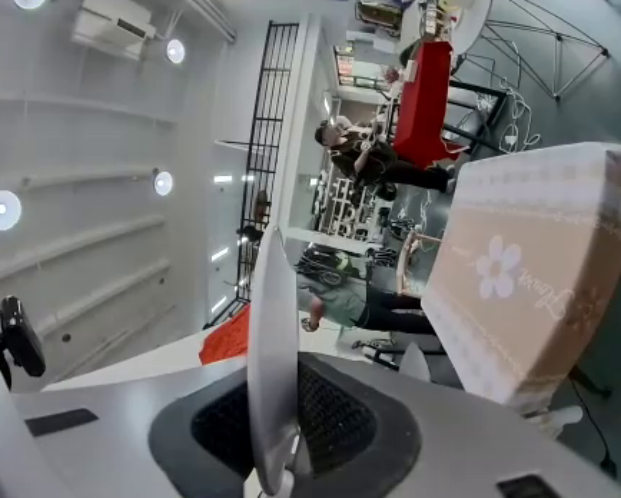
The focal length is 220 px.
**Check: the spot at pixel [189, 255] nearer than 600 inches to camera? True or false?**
true

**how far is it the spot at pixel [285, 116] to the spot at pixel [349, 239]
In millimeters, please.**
around 3225 millimeters

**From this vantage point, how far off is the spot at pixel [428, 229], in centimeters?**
around 256.2 centimeters

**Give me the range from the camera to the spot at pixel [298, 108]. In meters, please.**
around 4.419 meters

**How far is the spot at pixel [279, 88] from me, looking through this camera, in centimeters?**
around 452.0 centimeters

